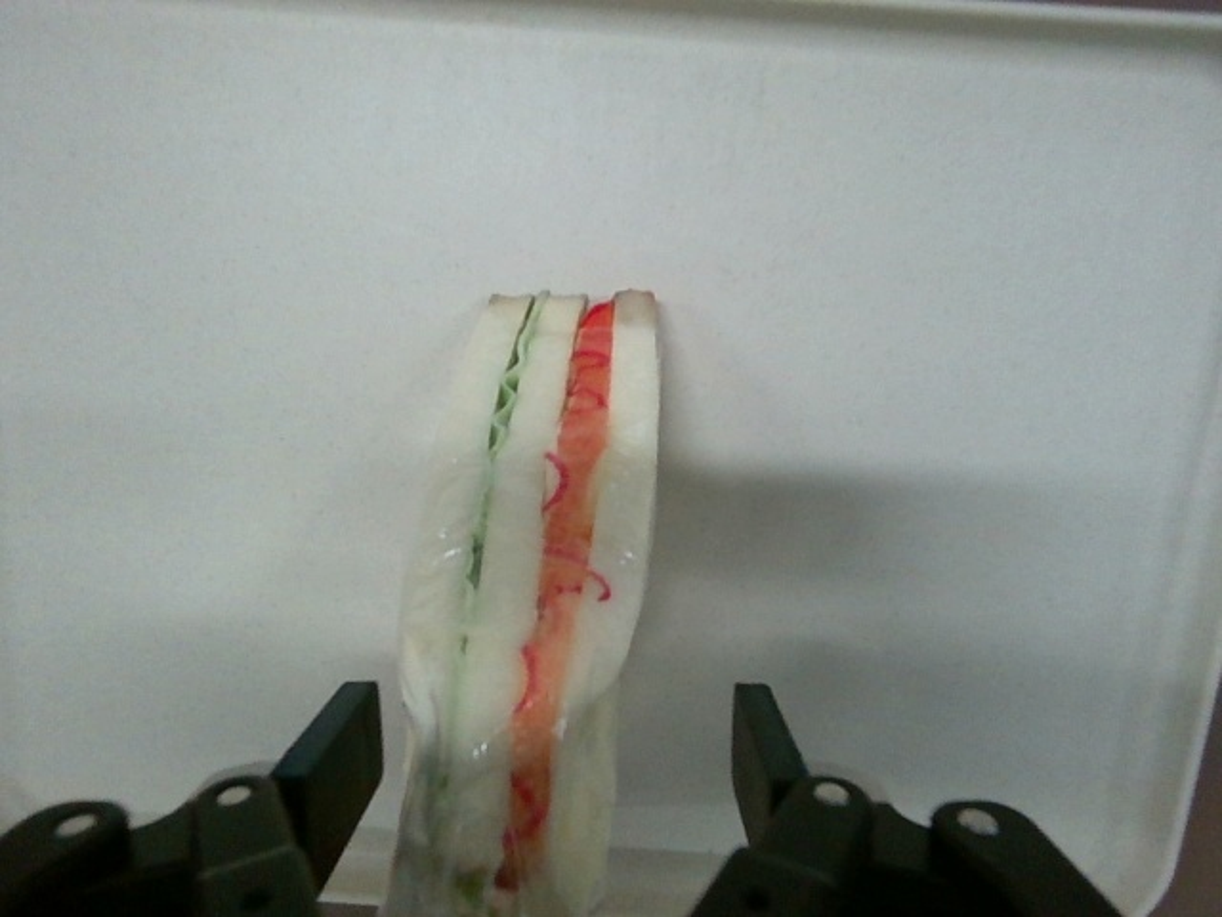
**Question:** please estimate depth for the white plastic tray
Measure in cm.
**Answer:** 20.2

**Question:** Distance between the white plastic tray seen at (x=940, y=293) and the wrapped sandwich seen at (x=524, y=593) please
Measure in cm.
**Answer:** 14.3

